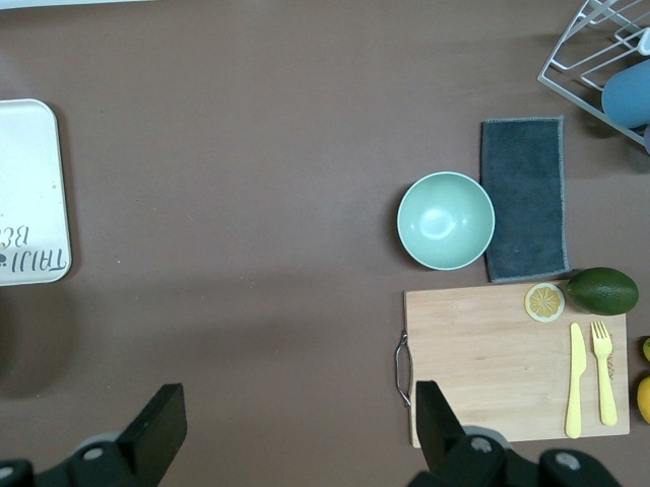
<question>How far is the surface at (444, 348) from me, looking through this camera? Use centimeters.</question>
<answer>It's about 57.8 cm away.</answer>
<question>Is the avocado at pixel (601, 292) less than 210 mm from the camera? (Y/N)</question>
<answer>N</answer>
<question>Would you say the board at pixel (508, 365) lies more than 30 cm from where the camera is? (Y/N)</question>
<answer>Y</answer>
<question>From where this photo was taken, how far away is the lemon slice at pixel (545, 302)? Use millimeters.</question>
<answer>Roughly 574 mm from the viewpoint.</answer>
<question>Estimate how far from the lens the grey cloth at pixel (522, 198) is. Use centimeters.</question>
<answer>It's roughly 57.9 cm from the lens.</answer>
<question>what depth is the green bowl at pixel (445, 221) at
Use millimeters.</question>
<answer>Depth: 572 mm.</answer>
